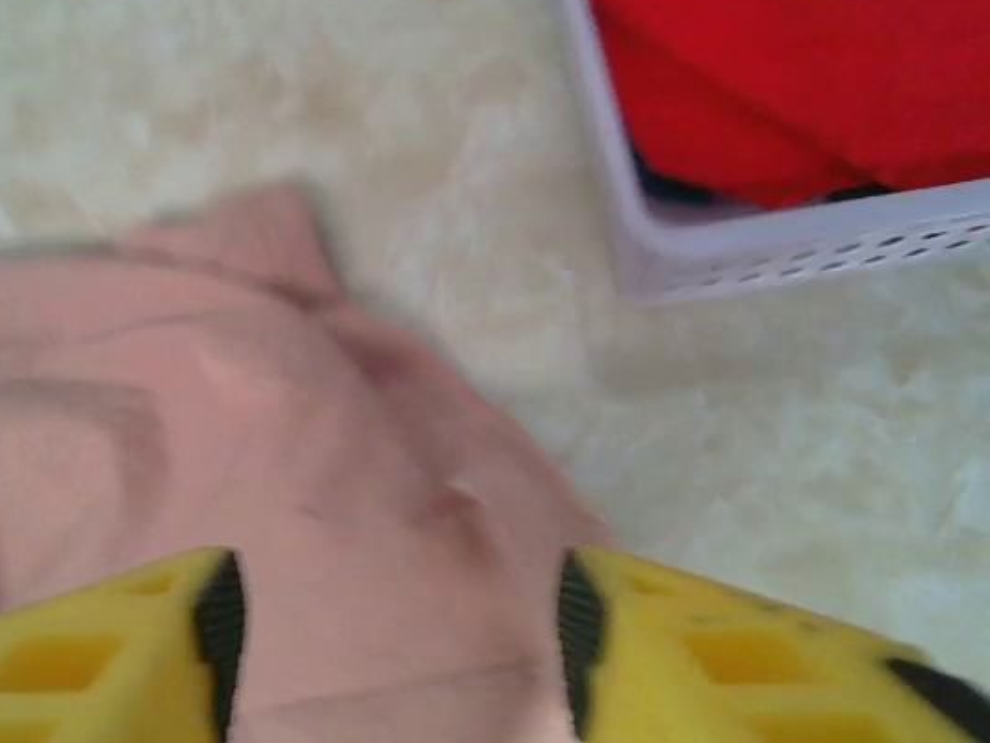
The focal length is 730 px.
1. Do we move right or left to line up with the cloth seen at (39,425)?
left
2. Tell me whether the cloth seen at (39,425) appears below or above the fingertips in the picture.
Above
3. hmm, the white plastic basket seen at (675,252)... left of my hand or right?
right
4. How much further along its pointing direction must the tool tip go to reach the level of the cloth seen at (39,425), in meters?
0.194
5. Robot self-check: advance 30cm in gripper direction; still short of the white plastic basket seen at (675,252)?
No
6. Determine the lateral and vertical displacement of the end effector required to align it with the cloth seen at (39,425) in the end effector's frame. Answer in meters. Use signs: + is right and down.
(-0.155, 0.111)
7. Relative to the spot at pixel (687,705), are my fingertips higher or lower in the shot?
Higher
